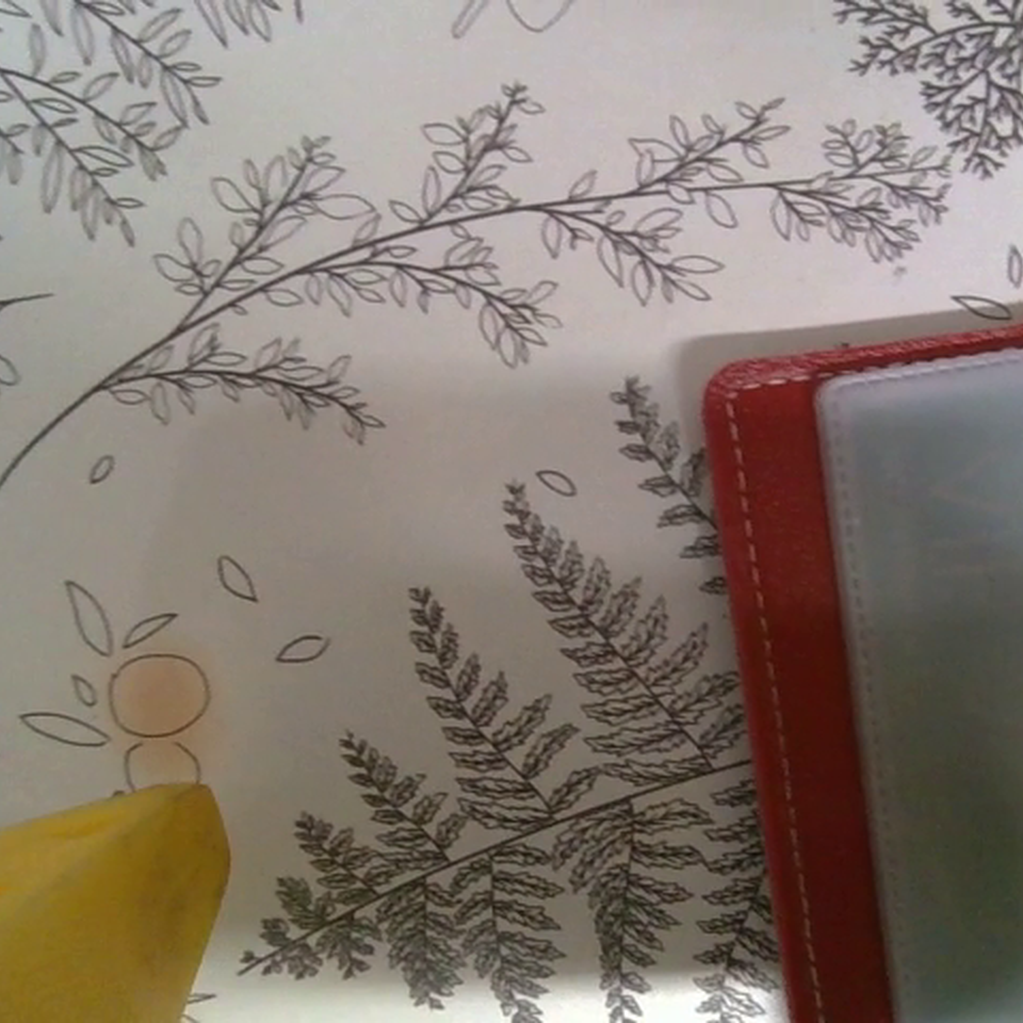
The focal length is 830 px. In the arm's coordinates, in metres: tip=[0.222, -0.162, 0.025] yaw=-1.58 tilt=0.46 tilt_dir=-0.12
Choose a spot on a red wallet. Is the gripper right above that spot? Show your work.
Red wallet: pixel (761, 399)
Spot straight below the gripper: (628, 778)
Gap right in the image ≈ 0.016 m
Gap up in the image ≈ 0.047 m
Image right, in the arm's axes = (cos(yaw), sin(yaw)) = (cos(-1.58), sin(-1.58)) = (-0.009, -1.000)
Image up, in the arm's axes = (-sin(yaw), cos(yaw)) = (1.000, -0.009)
Move = gap right * image right + gap up * image up = 0.016 * (-0.009, -1.000) + 0.047 * (1.000, -0.009) = (0.047, -0.016) m
New position = tip + move = (0.222, -0.162) + (0.047, -0.016) = (0.269, -0.178) m
Length of the move = sqrt(0.047^2 + (-0.016)^2) = 0.050 m
Lined up (within 0.02 m)? 0.050 >= 0.02, so no
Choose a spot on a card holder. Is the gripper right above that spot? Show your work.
Card holder: pixel (832, 761)
Spot straight below the gripper: (628, 778)
Gap right in the image ≈ 0.024 m
Gap up in the image ≈ 0.003 m
Image right, in the arm's axes = (cos(yaw), sin(yaw)) = (cos(-1.58), sin(-1.58)) = (-0.009, -1.000)
Image up, in the arm's axes = (-sin(yaw), cos(yaw)) = (1.000, -0.009)
Move = gap right * image right + gap up * image up = 0.024 * (-0.009, -1.000) + 0.003 * (1.000, -0.009) = (0.003, -0.024) m
New position = tip + move = (0.222, -0.162) + (0.003, -0.024) = (0.225, -0.186) m
Length of the move = sqrt(0.003^2 + (-0.024)^2) = 0.024 m
Lined up (within 0.02 m)? 0.024 >= 0.02, so no
